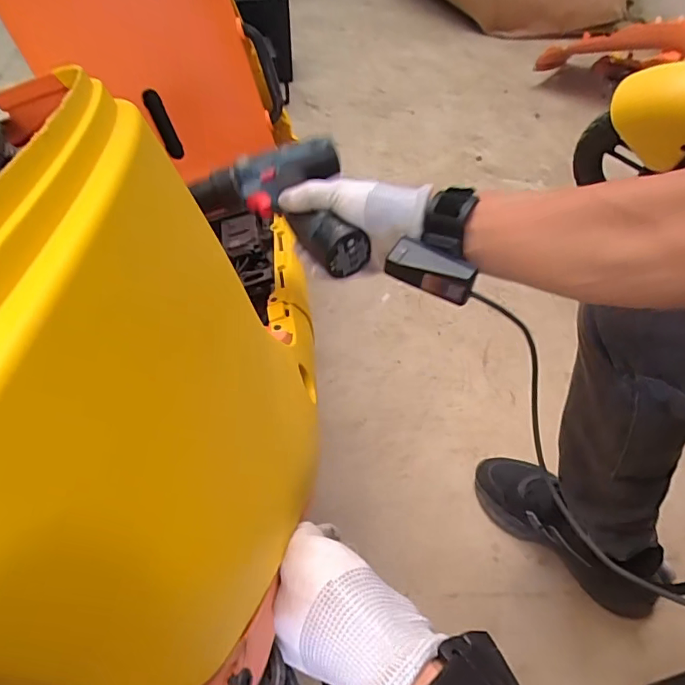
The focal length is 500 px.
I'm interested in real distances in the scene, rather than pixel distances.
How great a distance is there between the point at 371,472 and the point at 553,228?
52.9cm

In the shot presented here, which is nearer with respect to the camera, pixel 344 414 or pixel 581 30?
pixel 344 414

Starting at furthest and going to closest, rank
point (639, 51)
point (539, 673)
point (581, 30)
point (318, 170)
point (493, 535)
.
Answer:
point (581, 30) → point (639, 51) → point (493, 535) → point (539, 673) → point (318, 170)

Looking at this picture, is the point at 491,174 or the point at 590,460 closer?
the point at 590,460

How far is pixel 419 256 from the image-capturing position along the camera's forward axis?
0.40 meters

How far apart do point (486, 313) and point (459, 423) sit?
261 mm

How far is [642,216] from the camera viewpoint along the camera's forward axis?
0.34 meters

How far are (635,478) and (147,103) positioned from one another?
0.81 meters

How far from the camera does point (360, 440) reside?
0.84 m

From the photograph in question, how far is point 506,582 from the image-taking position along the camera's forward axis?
706mm

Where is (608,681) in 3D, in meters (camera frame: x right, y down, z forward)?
(0.332, 0.423, 0.629)

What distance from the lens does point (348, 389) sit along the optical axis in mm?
919

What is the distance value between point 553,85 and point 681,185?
65.11 inches

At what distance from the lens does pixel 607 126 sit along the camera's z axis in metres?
0.97

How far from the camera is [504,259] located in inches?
15.74

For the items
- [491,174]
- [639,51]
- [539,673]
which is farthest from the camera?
[639,51]

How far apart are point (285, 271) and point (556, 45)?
1.56 meters

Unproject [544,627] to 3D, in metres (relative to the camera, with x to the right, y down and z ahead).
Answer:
(0.268, 0.379, 0.670)

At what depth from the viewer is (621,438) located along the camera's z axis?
1.612ft

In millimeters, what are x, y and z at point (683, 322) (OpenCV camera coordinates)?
(259, -15, 383)

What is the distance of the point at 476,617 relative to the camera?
2.185 ft

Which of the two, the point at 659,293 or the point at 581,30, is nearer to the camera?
the point at 659,293

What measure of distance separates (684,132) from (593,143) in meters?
0.18
